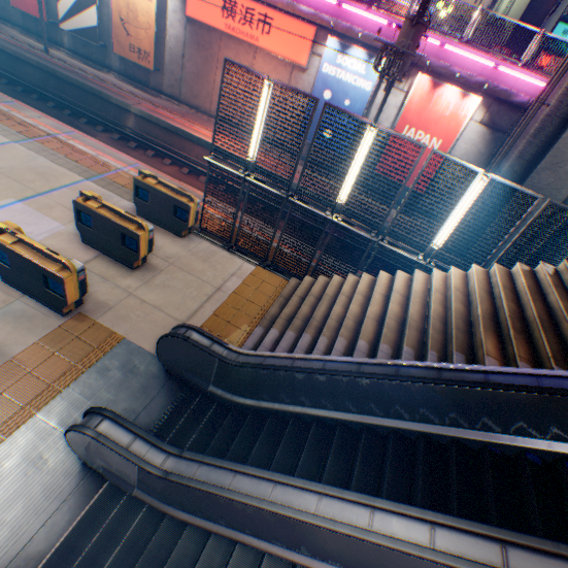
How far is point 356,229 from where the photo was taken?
28.0 ft

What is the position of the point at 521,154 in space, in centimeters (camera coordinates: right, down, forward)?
(893, -489, 1201)

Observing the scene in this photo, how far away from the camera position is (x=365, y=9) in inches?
535

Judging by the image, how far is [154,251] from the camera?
9.36 m

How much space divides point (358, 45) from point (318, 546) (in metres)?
17.1

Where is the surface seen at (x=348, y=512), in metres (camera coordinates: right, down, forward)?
(0.67, 2.32, 3.39)

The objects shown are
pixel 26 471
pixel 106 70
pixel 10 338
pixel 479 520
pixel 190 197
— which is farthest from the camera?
pixel 106 70

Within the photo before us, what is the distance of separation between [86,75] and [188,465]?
2160 cm

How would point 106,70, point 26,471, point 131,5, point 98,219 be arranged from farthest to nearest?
point 106,70 → point 131,5 → point 98,219 → point 26,471

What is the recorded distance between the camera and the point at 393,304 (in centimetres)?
727

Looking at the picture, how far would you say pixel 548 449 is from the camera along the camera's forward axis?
13.4ft

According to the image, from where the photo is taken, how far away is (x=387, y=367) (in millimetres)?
4841

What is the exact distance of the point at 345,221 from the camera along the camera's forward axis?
8.43 metres

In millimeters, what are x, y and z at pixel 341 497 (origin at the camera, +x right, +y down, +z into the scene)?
(609, 2227, 3485)

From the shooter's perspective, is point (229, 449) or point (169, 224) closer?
point (229, 449)

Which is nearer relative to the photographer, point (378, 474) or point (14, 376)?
point (378, 474)

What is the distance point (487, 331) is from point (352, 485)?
3.49 m

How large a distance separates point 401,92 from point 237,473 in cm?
1603

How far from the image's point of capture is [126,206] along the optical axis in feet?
34.4

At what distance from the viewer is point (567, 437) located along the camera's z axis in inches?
156

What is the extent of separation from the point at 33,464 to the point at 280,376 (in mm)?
3931

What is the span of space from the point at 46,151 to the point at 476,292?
14.0m
